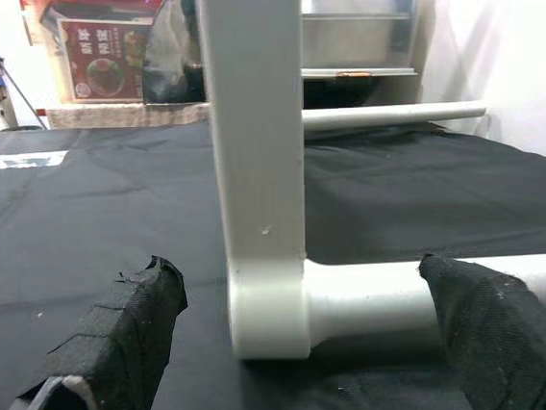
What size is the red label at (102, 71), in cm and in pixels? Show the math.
Real size ~ 18.2 cm
Edges: (101, 99), (104, 22)
Size in pixels = sqrt((104 - 101)**2 + (99 - 22)**2) = 77 px
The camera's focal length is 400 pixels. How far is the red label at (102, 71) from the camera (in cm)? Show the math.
Distance = focal length * real size / size in pixels = 400 * 18.2 / 77 = 94.5 cm
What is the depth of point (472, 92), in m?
0.727
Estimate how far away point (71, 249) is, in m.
0.316
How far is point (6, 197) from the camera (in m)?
0.415
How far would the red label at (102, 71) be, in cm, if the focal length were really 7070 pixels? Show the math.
Distance = focal length * real size / size in pixels = 7070 * 18.2 / 77 = 1671.1 cm
